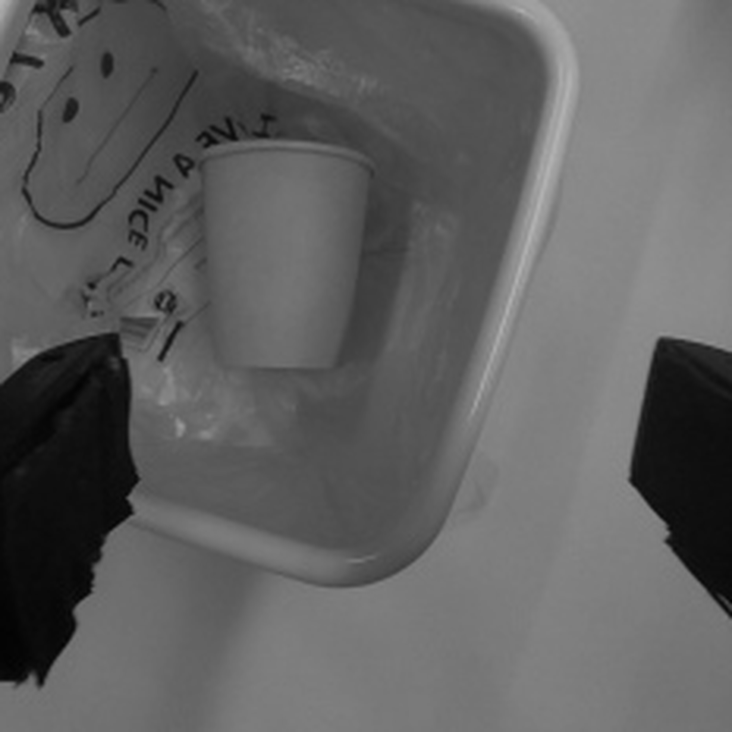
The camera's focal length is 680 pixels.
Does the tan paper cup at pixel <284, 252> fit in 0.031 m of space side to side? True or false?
false

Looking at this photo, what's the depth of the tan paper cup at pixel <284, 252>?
0.254 m

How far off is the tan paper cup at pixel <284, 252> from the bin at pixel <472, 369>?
0.110 m

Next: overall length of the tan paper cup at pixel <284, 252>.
0.083 m

